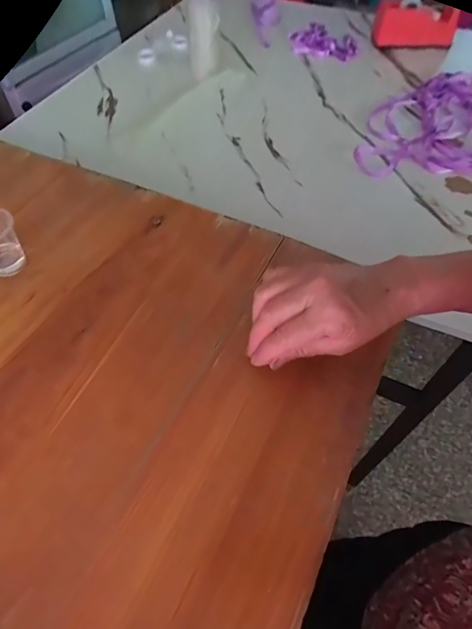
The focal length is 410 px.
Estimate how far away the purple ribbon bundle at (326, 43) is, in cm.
82.5
